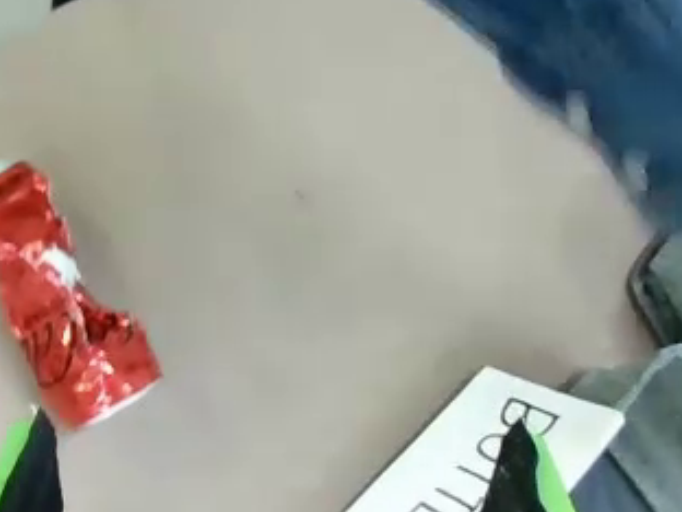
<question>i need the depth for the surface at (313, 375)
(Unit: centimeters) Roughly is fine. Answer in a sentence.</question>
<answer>Measured from the camera, the surface at (313, 375) is 43 centimeters away.</answer>
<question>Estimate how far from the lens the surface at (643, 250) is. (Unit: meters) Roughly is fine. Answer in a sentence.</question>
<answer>The estimated depth of the surface at (643, 250) from the camera is 0.56 meters.</answer>
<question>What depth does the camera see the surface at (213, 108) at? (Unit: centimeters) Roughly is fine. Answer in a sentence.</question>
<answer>Measured from the camera, the surface at (213, 108) is 45 centimeters away.</answer>
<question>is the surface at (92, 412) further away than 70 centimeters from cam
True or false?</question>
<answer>false</answer>
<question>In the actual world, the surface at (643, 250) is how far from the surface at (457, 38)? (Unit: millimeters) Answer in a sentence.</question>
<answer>Measured point to point, the surface at (643, 250) and the surface at (457, 38) are 204 millimeters apart.</answer>
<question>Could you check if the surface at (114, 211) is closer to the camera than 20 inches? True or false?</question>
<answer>true</answer>
